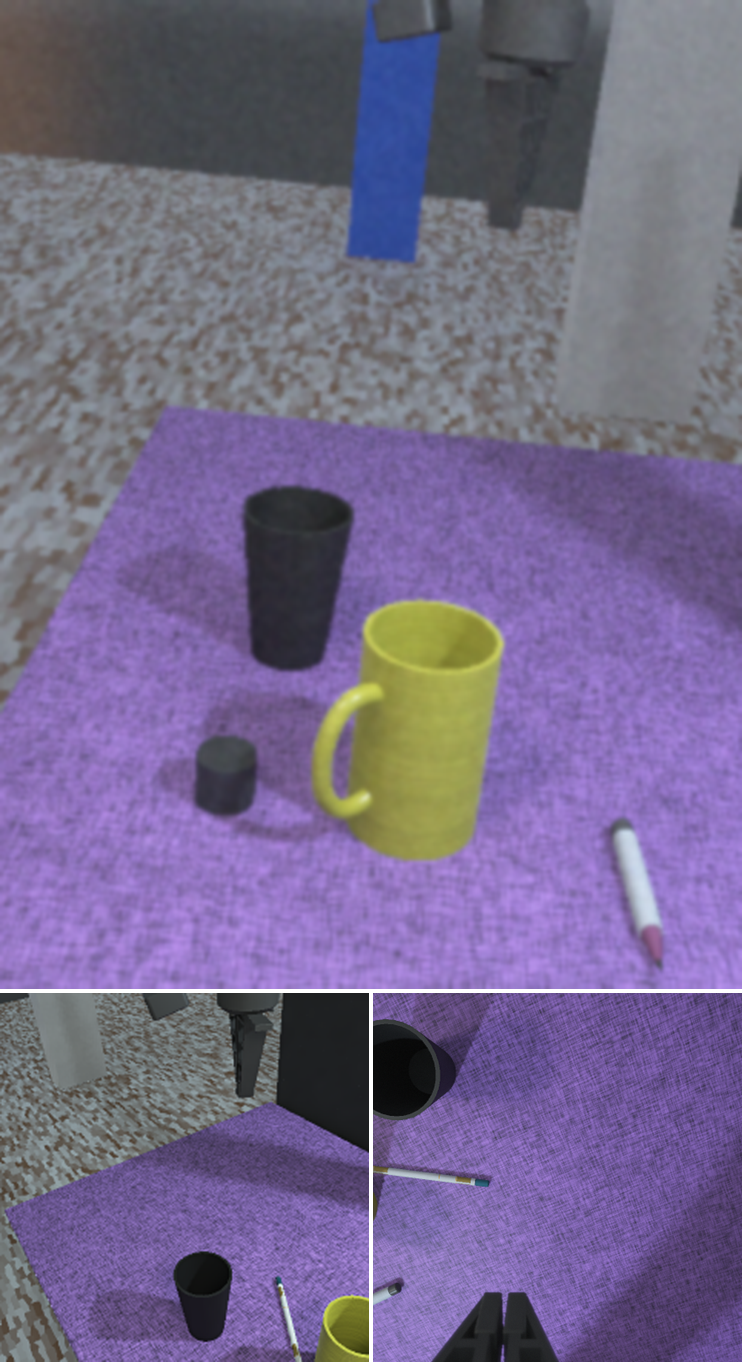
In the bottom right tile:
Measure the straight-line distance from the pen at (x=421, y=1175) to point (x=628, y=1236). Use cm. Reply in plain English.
Somewhere around 23.9cm.
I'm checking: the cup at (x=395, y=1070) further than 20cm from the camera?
Yes
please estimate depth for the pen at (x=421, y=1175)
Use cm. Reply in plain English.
Looks like 37.3cm.
